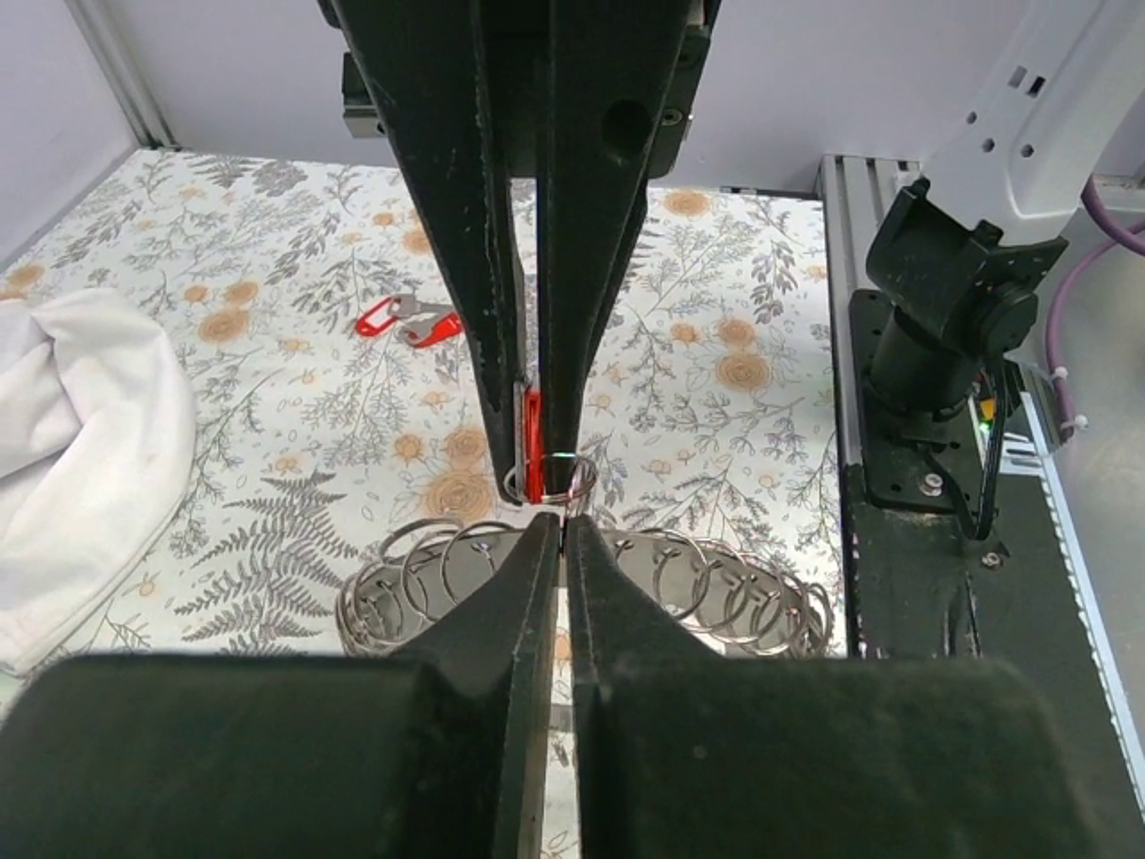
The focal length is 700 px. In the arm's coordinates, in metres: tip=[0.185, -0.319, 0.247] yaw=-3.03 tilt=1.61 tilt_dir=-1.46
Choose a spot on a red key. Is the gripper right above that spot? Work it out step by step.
Red key: pixel (532, 435)
Where the gripper would land: (559, 525)
Offset right in the picture ~ -0.004 m
Offset up in the picture ~ 0.008 m
Picture right, in the arm's axes = (cos(yaw), sin(yaw)) = (cos(-3.03), sin(-3.03)) = (-0.994, -0.111)
Picture up, in the arm's axes = (-sin(yaw), cos(yaw)) = (0.111, -0.994)
Move = offset right * picture right + offset up * picture up = -0.004 * (-0.994, -0.111) + 0.008 * (0.111, -0.994) = (0.005, -0.008) m
New position = tip + move = (0.185, -0.319) + (0.005, -0.008) = (0.190, -0.327) m
Distance to move = sqrt(0.005**2 + (-0.008)**2) = 0.009 m
Lined up (within 0.02 m)? 0.009 < 0.02, so yes
